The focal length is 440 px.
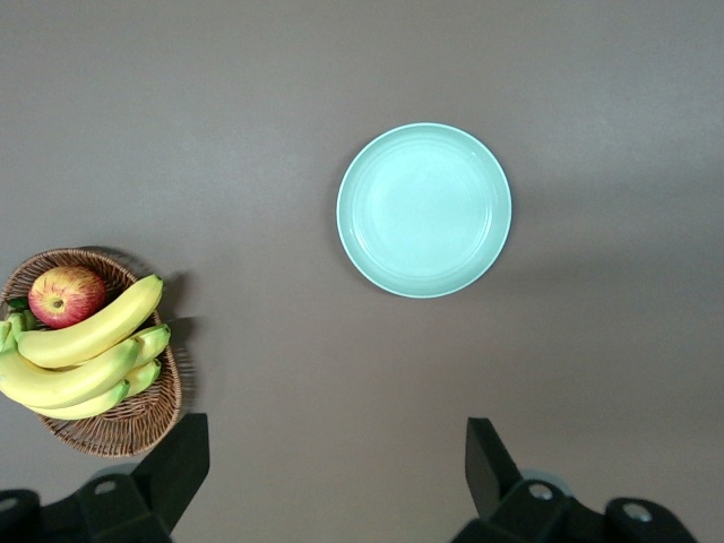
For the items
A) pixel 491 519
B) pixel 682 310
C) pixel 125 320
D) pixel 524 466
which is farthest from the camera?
pixel 524 466

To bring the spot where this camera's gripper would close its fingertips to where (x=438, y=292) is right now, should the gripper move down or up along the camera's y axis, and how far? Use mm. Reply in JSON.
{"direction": "up", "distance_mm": 43}

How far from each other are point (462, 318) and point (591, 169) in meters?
0.231

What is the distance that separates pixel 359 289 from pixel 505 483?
43.9cm

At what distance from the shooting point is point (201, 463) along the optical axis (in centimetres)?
14.6

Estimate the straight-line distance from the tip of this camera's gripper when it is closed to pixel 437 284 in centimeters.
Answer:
37.7

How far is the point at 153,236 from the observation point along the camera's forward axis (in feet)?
1.785

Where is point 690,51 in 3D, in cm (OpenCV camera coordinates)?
(35.8, -24.8, 48.0)

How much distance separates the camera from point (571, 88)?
1.614ft

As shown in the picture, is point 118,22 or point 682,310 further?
point 682,310

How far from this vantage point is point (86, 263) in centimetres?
52.6

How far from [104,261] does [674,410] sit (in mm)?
737

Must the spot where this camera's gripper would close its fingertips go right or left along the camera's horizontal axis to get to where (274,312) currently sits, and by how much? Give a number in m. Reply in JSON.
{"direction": "left", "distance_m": 0.106}

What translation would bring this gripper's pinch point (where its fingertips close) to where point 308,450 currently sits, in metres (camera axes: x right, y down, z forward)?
(-0.068, 0.176, 0.433)

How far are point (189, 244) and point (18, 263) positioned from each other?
22.7 cm

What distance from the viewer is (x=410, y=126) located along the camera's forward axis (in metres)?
0.484

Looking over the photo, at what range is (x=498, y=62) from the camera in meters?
0.489

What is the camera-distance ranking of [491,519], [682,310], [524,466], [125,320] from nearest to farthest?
1. [491,519]
2. [125,320]
3. [682,310]
4. [524,466]

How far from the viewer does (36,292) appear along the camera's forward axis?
0.485 metres

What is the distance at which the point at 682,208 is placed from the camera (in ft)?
1.683

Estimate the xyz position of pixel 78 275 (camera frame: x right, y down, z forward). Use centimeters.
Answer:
(-32.8, -0.1, 49.8)

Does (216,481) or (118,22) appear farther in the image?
(216,481)

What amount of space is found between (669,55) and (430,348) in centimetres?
42.8

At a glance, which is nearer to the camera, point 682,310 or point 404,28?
point 404,28

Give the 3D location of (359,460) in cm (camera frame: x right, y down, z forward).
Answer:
(-0.9, 25.2, 59.6)

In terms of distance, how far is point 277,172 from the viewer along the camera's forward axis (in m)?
0.523

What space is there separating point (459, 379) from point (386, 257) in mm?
188
